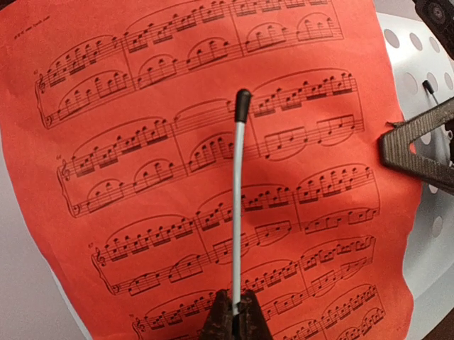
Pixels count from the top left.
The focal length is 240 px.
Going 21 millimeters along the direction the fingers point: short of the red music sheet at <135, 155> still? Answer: Yes
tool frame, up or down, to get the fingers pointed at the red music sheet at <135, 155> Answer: Up
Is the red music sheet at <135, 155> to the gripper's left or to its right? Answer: left
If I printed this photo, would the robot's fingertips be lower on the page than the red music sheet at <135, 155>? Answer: Yes
